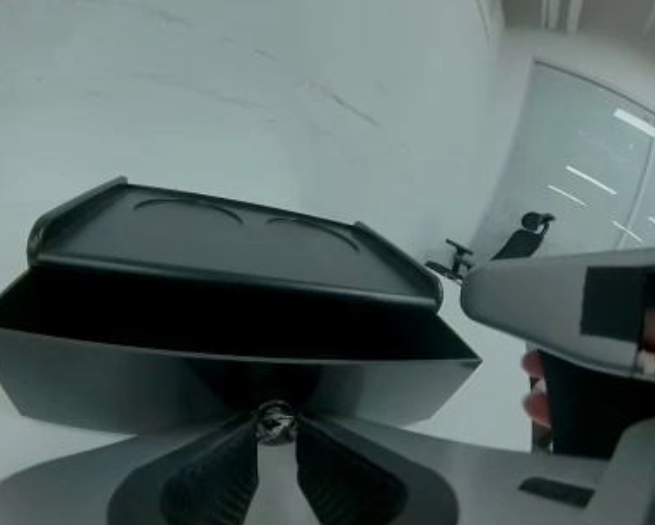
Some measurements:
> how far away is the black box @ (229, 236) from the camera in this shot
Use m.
0.144 m
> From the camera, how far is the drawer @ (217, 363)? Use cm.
8.5 cm
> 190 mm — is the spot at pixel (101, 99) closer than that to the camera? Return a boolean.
false
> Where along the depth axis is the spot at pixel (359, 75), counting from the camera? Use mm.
632 mm
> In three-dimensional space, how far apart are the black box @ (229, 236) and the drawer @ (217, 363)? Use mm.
82 mm
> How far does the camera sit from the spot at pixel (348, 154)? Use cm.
75.4 cm
